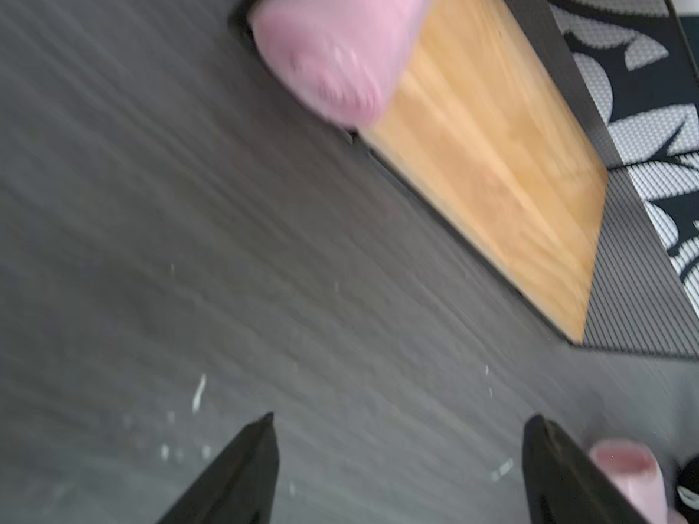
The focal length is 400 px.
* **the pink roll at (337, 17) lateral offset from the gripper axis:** Left 0.018 m.
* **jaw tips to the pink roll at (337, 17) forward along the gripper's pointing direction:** 0.079 m.
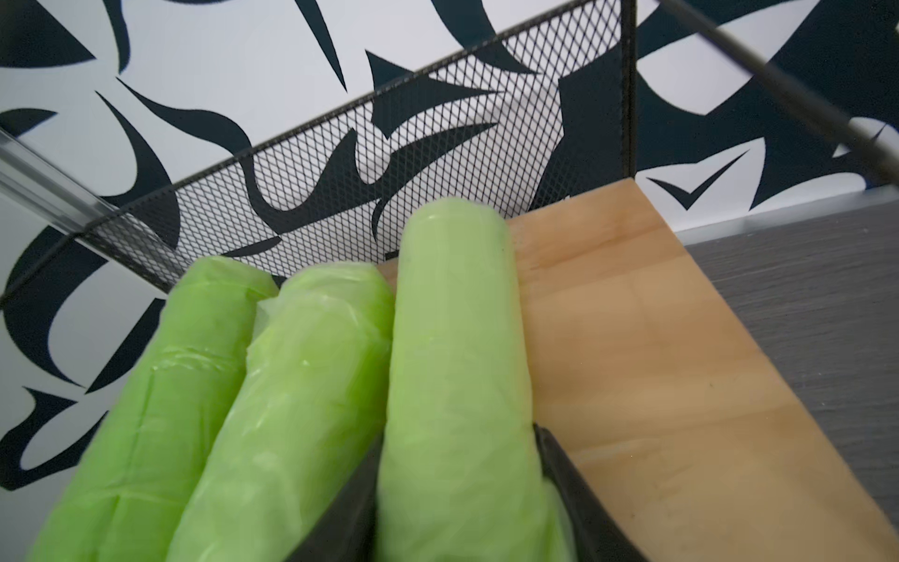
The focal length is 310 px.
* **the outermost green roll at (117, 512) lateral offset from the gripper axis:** Left 0.106 m.
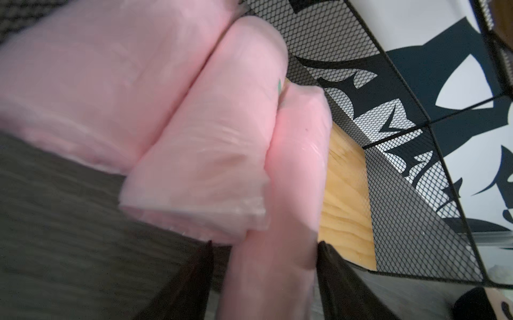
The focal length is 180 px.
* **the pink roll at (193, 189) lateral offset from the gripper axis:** Left 0.022 m.
